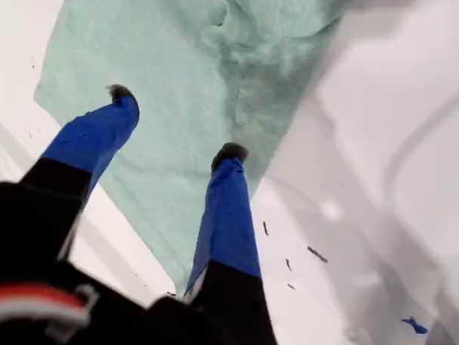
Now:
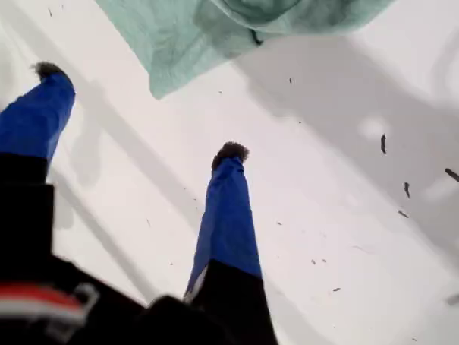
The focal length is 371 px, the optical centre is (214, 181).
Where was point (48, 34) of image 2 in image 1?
[28, 149]
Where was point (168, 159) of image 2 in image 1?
[119, 242]
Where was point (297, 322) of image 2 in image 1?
out of view
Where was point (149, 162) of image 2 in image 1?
[104, 245]
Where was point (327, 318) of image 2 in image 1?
out of view
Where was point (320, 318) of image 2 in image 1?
out of view
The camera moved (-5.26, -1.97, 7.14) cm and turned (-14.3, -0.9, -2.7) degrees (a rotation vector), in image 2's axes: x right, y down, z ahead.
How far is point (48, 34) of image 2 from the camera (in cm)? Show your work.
Same point in image 1: (28, 149)
Lens distortion: small
Without the rotation = (28, 149) rotated by (14.3, 0.9, 2.7) degrees = (29, 43)
Shift in x = 29 − 48 = -19 px
Pixels from centre = 29 − 214 = -185 px
Depth = (focal length × move right − pixels from centre × move ahead) ÷ shift = (371 × (-5.26) − (-185) × 7.14) ÷ (-19) = (-1951.46 − (-1320.9)) ÷ (-19) = -630.56 ÷ (-19) = 33.2 cm
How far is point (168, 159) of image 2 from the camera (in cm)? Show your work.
Same point in image 1: (119, 242)
Lens distortion: small
Without the rotation = (119, 242) rotated by (14.3, 0.9, 2.7) degrees = (125, 144)
Shift in x = 125 − 168 = -43 px
Pixels from centre = 125 − 214 = -89 px
Depth = (focal length × move right − pixels from centre × move ahead) ÷ shift = (371 × (-5.26) − (-89) × 7.14) ÷ (-43) = (-1951.46 − (-635.46)) ÷ (-43) = -1316 ÷ (-43) = 30.6 cm
